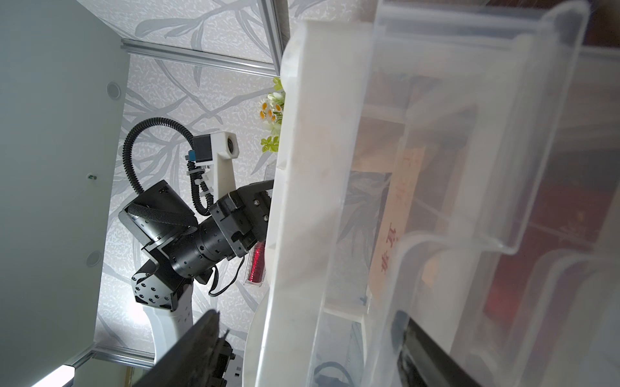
(1) Is point [222, 35] nearer to the point the photo was taken from than point [221, 189]? Yes or no?
Solution: no
(2) Is point [150, 271] nearer to the point the photo was taken from than point [152, 35]? Yes or no?
Solution: yes
(3) Is point [249, 26] nearer to the point the photo was taken from than point [356, 118]? Yes or no?
Solution: no
(4) What distance is point [181, 36] from the camera at?
Solution: about 670 mm
(5) Point [221, 189] is how far from point [150, 271]?
Solution: about 151 mm
